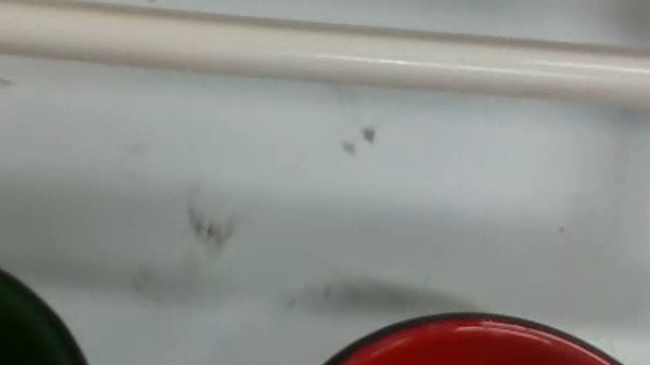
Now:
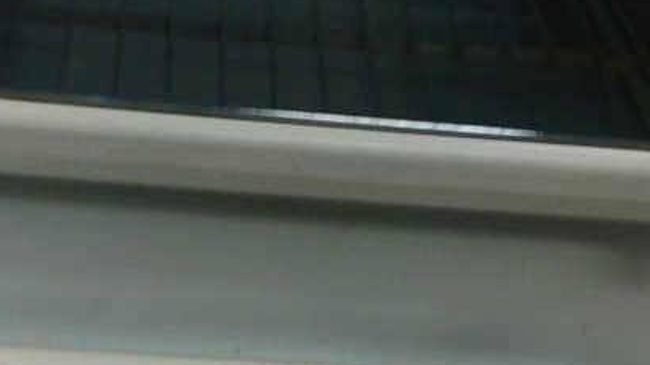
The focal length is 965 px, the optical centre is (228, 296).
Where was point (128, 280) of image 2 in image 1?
out of view
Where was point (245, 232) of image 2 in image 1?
out of view
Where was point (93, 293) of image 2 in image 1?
out of view
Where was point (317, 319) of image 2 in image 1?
out of view
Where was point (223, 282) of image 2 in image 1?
out of view
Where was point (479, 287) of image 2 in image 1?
out of view
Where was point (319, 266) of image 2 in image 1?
out of view
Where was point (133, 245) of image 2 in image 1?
out of view
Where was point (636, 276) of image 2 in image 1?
out of view
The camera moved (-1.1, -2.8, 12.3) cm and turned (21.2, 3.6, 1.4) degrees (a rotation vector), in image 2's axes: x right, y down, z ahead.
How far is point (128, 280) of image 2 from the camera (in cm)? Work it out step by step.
Match in image 1: out of view, so can't triangulate
Estimated depth ≈ 41.9 cm
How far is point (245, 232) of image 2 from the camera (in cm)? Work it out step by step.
Match in image 1: out of view, so can't triangulate
Estimated depth ≈ 45.0 cm
